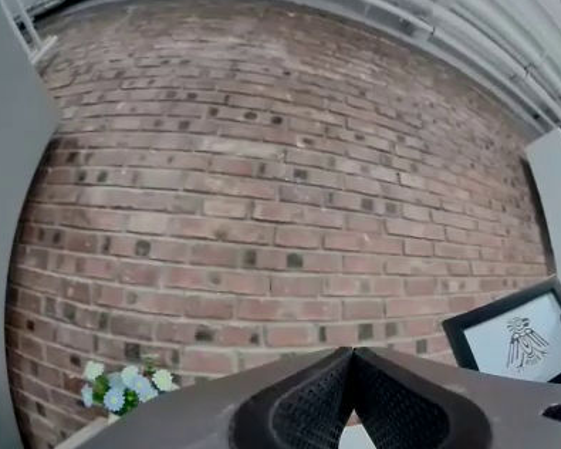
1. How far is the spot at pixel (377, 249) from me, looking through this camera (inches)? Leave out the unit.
20.9
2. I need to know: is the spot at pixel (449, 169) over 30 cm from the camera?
yes
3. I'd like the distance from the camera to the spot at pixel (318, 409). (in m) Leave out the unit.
0.069
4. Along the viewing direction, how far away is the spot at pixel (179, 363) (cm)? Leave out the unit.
42.5
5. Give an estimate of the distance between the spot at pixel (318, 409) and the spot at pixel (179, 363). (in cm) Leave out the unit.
48.4
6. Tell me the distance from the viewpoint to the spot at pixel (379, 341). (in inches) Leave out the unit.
17.8
